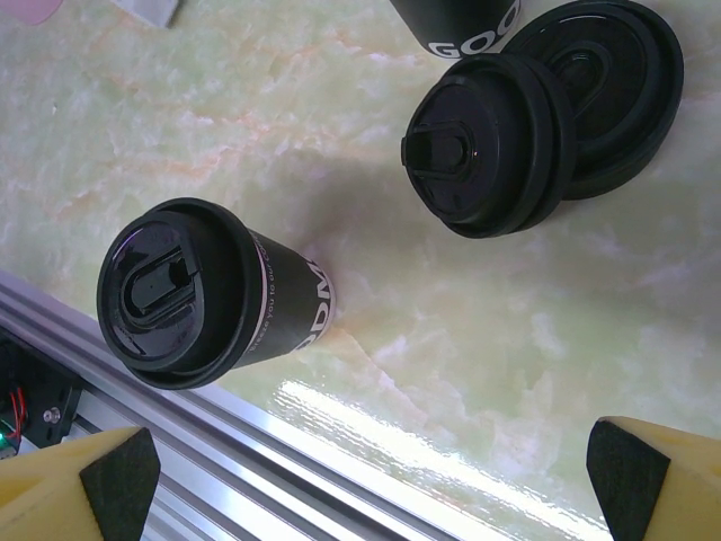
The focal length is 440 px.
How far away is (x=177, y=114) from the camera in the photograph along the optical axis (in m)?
0.371

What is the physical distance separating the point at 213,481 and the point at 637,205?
12.71 inches

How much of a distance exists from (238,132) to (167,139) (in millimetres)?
77

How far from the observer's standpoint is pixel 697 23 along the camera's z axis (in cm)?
22.6

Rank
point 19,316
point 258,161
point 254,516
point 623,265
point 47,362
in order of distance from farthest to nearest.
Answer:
point 19,316, point 47,362, point 258,161, point 254,516, point 623,265

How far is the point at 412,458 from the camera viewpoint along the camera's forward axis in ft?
0.854

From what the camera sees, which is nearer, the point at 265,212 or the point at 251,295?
the point at 251,295

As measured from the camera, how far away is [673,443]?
0.251 feet

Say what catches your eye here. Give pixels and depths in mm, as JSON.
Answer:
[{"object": "dark cup", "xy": [456, 20], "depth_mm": 225}, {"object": "takeout coffee", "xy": [208, 295], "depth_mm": 177}]

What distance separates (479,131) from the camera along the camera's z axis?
0.645 ft

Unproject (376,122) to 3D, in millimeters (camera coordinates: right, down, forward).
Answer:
(9, -100, 294)

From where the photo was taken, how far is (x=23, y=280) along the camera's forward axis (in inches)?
17.08

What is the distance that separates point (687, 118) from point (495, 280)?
0.127 m

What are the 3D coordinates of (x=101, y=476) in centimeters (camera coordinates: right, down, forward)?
(-4.6, 3.6, 7.7)

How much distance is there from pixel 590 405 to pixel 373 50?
0.260 meters

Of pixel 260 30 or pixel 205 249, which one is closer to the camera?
pixel 205 249

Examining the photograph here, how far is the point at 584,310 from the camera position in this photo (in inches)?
9.16

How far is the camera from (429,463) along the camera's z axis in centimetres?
25.6
